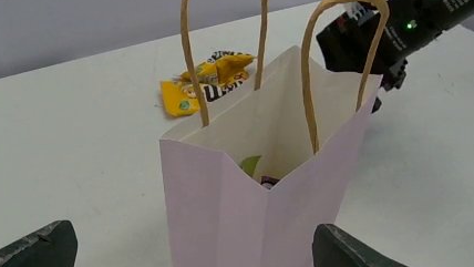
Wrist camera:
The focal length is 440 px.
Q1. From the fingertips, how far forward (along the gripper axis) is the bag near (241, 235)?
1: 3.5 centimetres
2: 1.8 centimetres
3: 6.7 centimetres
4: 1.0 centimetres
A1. 3

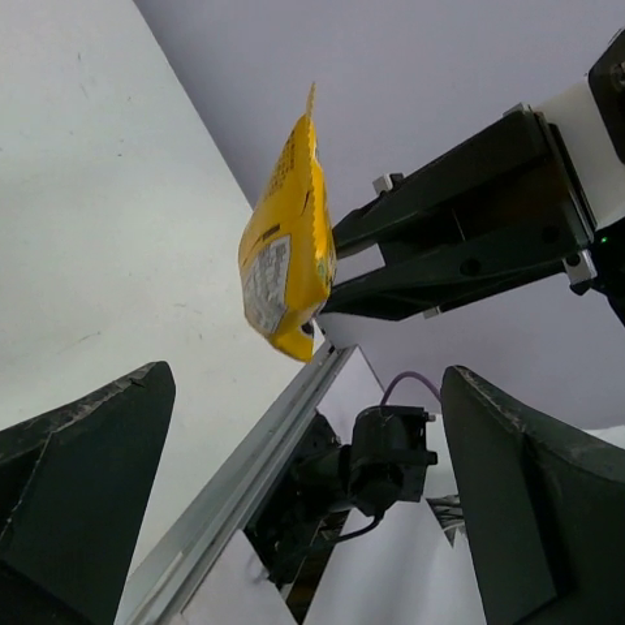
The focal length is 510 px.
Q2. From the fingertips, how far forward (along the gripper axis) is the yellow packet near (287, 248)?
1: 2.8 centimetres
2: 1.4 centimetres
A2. 1

